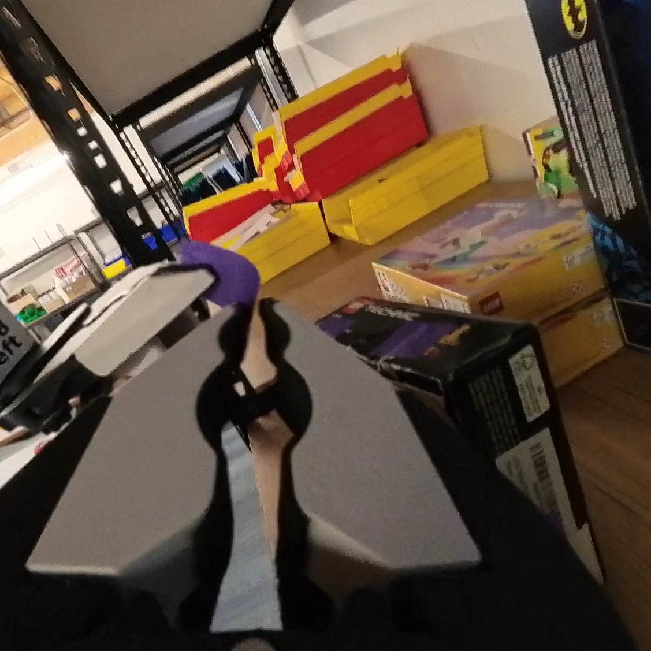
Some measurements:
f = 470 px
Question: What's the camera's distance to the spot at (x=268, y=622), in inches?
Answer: It's 25.3 inches away.

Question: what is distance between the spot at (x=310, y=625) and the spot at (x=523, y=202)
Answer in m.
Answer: Roughly 0.395 metres.

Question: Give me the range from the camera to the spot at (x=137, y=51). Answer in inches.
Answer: The camera is 42.4 inches from the spot at (x=137, y=51).

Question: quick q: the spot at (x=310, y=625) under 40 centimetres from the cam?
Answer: Yes.

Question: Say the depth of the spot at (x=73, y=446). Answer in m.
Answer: The spot at (x=73, y=446) sits about 0.076 metres away.

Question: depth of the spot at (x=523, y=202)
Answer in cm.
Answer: Roughly 46.4 centimetres.

